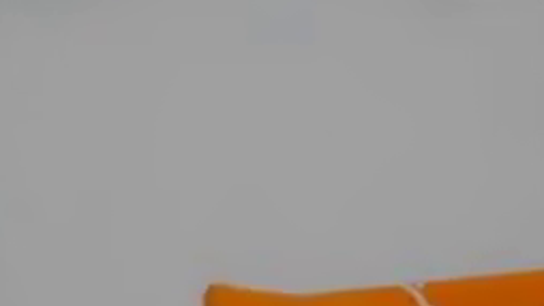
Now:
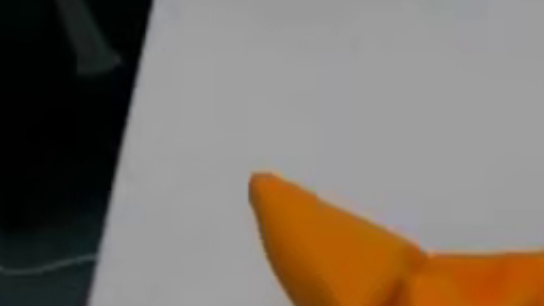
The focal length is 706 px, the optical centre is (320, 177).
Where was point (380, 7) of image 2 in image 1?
out of view
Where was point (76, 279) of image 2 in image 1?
out of view
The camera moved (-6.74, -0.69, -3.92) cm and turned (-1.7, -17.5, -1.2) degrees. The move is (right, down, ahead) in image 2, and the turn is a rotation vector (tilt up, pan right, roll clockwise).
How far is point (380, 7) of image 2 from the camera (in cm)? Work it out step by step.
In image 1: out of view, so can't triangulate
Depth ≈ 54.2 cm
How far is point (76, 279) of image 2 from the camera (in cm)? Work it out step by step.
In image 1: out of view, so can't triangulate
Depth ≈ 128.6 cm
